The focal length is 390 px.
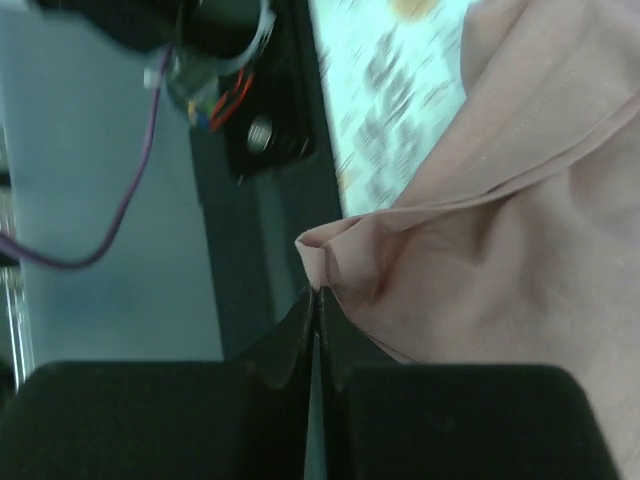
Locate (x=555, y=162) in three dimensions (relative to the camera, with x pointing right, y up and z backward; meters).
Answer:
(0.097, 0.034, -0.160)

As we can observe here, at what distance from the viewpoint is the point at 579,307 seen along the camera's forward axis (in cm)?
15.7

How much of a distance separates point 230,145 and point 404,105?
13.0 centimetres

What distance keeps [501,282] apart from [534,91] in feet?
0.270

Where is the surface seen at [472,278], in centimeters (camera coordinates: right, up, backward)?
(7.0, -1.6, -18.0)

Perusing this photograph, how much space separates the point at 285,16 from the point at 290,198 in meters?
0.115

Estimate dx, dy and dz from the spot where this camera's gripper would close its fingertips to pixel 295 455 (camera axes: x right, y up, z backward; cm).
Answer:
(-0.3, -1.7, 8.3)

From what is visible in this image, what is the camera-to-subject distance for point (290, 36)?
245 mm

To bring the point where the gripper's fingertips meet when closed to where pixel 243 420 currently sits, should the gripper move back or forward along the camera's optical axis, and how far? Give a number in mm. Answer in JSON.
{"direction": "back", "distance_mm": 111}

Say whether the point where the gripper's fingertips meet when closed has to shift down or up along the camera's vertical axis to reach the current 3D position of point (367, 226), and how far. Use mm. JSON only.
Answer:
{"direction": "up", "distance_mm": 26}

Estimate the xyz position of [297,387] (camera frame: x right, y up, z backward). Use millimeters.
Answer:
(-4, -25, -68)

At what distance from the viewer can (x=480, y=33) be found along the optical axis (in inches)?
6.91

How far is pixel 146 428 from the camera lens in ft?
0.102

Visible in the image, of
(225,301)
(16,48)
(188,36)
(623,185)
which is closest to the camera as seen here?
(623,185)

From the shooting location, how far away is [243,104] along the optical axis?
269 mm

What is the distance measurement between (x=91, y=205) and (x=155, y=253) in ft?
0.390

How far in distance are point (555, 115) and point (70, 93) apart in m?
0.460

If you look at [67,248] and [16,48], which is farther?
[16,48]

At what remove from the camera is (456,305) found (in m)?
0.182

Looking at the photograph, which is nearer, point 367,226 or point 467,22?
point 367,226

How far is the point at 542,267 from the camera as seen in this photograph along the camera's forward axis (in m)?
0.165

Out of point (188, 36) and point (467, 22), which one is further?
point (188, 36)

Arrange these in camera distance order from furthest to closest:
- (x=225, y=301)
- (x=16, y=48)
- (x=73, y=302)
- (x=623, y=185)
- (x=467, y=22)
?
(x=16, y=48)
(x=73, y=302)
(x=225, y=301)
(x=467, y=22)
(x=623, y=185)

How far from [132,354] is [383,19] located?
1.137 feet

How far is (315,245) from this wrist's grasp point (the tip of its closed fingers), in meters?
0.022

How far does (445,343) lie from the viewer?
0.185 metres

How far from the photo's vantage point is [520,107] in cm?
16.5
